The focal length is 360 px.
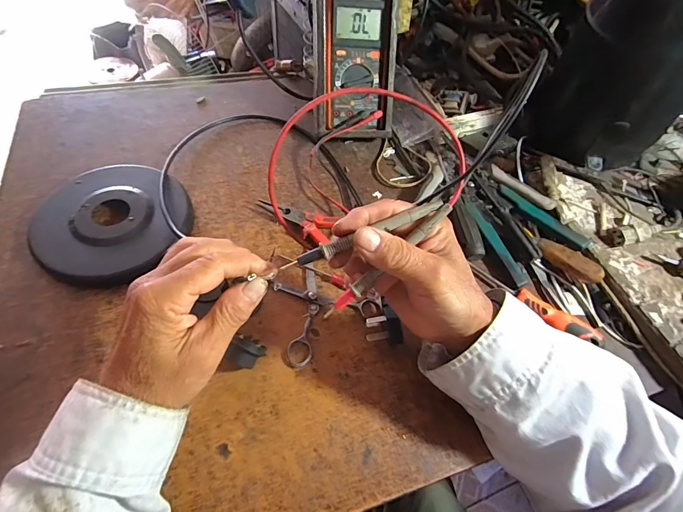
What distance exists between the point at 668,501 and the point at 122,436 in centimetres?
37.7

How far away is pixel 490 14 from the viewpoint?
57.1cm

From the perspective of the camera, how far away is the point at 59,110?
491 mm

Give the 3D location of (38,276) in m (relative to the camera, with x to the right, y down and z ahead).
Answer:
(-0.306, 0.020, 0.362)

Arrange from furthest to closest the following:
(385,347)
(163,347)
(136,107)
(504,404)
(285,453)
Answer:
1. (136,107)
2. (385,347)
3. (285,453)
4. (504,404)
5. (163,347)

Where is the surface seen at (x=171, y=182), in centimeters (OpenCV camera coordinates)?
(-20.6, -9.0, 42.9)

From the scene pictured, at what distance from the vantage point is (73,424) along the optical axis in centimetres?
21.2

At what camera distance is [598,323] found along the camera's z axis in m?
0.411

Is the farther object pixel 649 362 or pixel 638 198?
pixel 638 198

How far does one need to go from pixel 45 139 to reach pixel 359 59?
0.421 meters

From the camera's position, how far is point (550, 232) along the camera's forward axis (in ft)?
1.478

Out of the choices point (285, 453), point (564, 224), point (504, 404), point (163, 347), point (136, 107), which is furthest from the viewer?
point (136, 107)

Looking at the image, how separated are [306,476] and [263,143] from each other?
1.337ft

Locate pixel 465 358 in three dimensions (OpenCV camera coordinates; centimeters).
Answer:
(9.3, 7.6, 26.9)

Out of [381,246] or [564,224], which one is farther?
[564,224]

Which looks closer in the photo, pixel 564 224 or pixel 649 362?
pixel 649 362

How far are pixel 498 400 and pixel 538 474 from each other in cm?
8.2

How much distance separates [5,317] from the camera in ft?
1.114

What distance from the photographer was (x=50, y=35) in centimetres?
199.4

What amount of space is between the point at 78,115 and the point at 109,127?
0.051 m

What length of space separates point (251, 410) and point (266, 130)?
380 millimetres

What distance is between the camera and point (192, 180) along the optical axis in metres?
0.452

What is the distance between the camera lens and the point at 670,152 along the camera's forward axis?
0.549 meters
